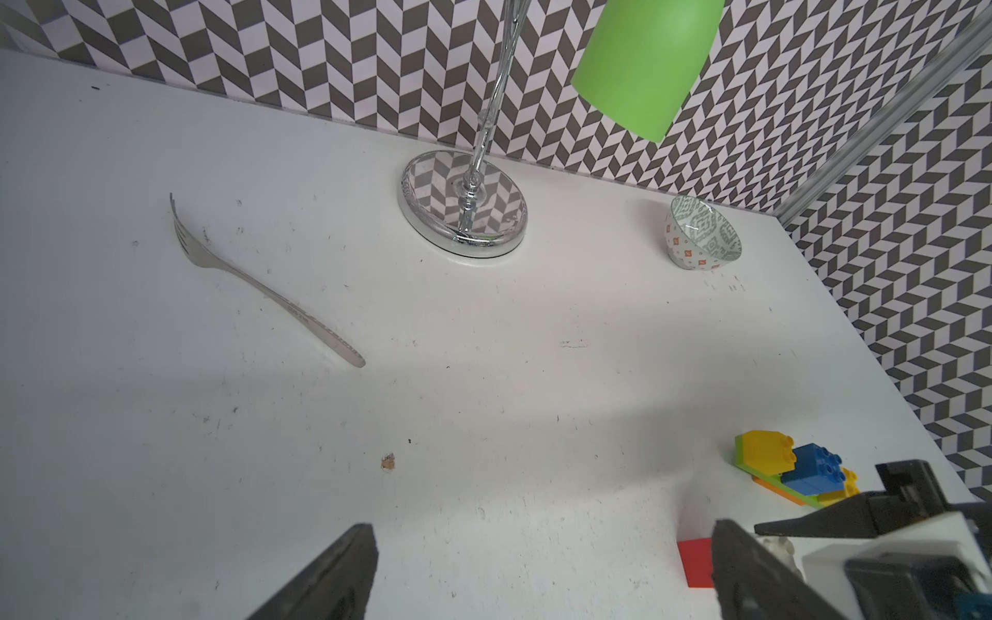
How far do the arm's fingertips sit from the thin metal fork near <201, 257>? Roughly is fine. Answer in a sentence.
The distance separating the thin metal fork near <201, 257> from the fingertips is 31 cm.
How far is the blue brick near <818, 476> from where the picture was taken? Roughly is fine. Answer in a sentence.
The camera is separated from the blue brick near <818, 476> by 32 cm.
What side-to-side motion aligns the claw with the blue brick near <818, 476>? Roughly is fine. Answer in a sentence.
The TCP must translate sideways to align with the blue brick near <818, 476>, by 27 cm to the right.
